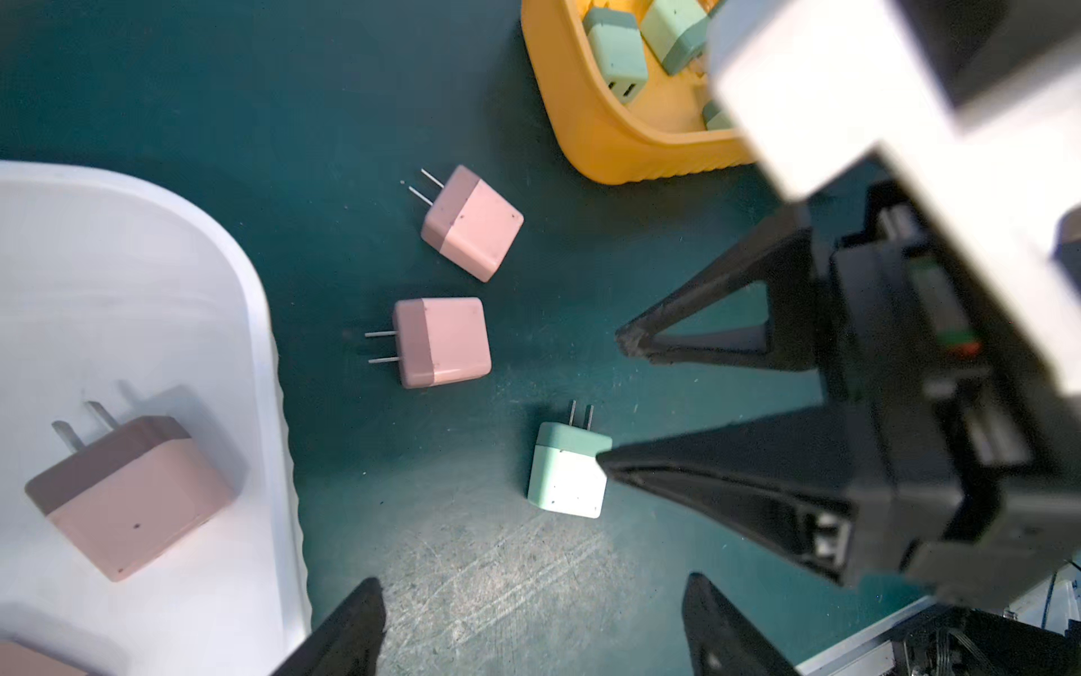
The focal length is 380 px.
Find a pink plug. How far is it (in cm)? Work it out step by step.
Position in the image: (470, 221)
Opposite edges: (437, 250), (485, 182)
Size in the image = sqrt((485 - 437)**2 + (250 - 182)**2) = 83 px
Real size ~ 4.4 cm
Depth = focal length * real size / size in the image = 380 * 4.4 / 83 = 20.1 cm
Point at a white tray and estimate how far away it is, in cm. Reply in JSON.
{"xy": [137, 315], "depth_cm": 16.4}
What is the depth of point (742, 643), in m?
0.068
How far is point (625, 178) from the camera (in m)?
0.261
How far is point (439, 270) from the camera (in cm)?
21.9
